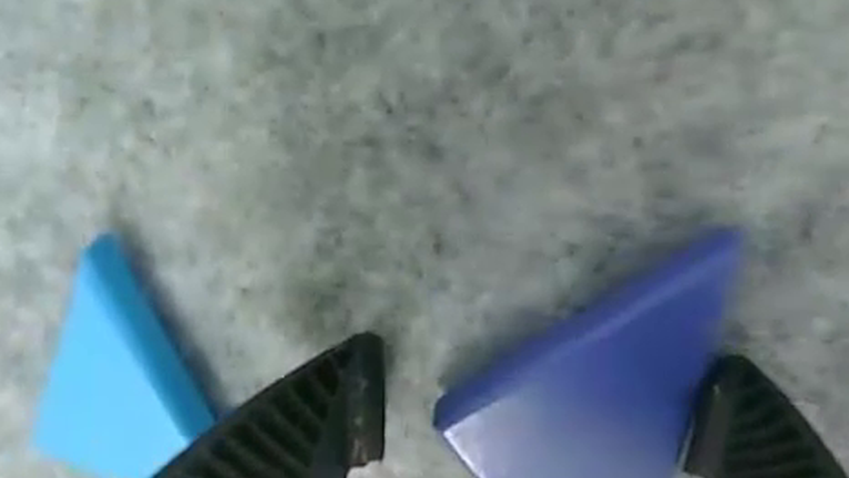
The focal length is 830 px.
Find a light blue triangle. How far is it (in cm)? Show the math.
Pixel: (112, 376)
Edges: (37, 408), (172, 329)
Span in pixels = √((172 − 37)² + (408 − 329)²) = 156 px
Real span ≈ 2.2 cm
Distance = focal length × real span / span in pixels = 830 × 2.2 / 156 = 11.7 cm
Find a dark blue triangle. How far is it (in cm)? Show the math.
Pixel: (594, 469)
Edges: (475, 373), (687, 444)
Span in pixels = √((687 − 475)² + (444 − 373)²) = 224 px
Real span ≈ 3.0 cm
Distance = focal length × real span / span in pixels = 830 × 3.0 / 224 = 11.1 cm
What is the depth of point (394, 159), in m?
0.10
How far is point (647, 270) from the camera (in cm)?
10.6
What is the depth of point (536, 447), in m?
0.11
